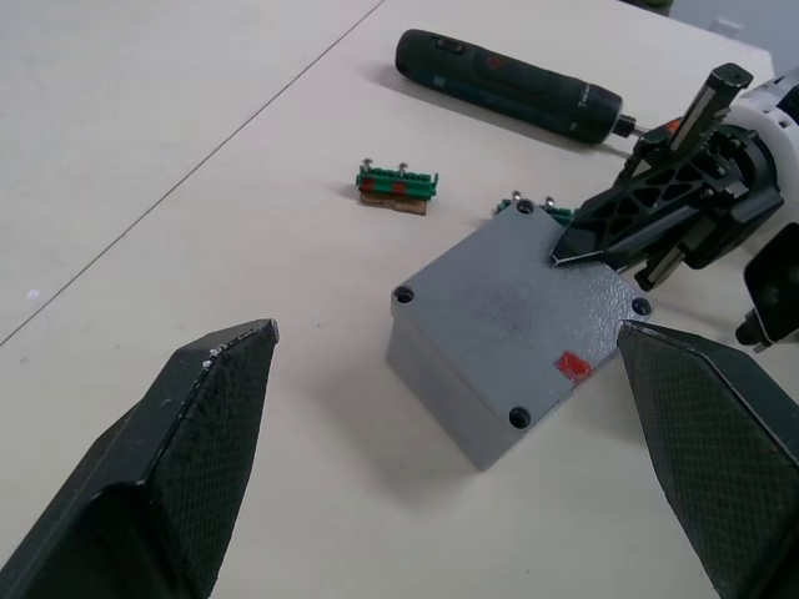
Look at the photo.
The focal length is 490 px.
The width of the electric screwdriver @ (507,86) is 0.038 meters.
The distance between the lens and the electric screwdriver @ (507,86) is 0.360 meters.
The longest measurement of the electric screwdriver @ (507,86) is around 0.172 meters.
